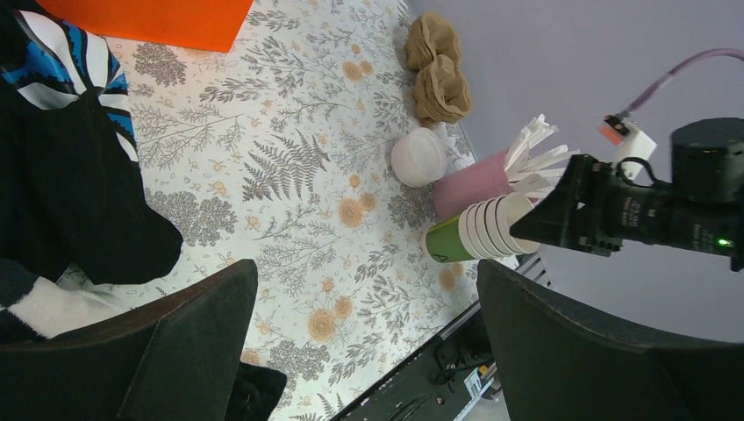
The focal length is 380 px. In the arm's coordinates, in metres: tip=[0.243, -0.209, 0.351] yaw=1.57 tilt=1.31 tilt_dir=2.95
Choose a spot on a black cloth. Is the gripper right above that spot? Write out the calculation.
Black cloth: at (78, 218)
Going straight down, the gripper lands at: (181, 323)
Error right in the image ≈ -0.108 m
Error up in the image ≈ 0.070 m
Image right, in the arm's axes = (cos(yaw), sin(yaw)) = (cos(1.57), sin(1.57)) = (0.001, 1.000)
Image up, in the arm's axes = (-sin(yaw), cos(yaw)) = (-1.000, 0.001)
Move = error right * image right + error up * image up = -0.108 * (0.001, 1.000) + 0.070 * (-1.000, 0.001) = (-0.070, -0.108) m
Goal = tip + move = (0.243, -0.209) + (-0.070, -0.108) = (0.173, -0.317) m
Length of the move = sqrt((-0.070)^2 + (-0.108)^2) = 0.129 m
Lined up (within 0.02 m)? 0.129 >= 0.02, so no
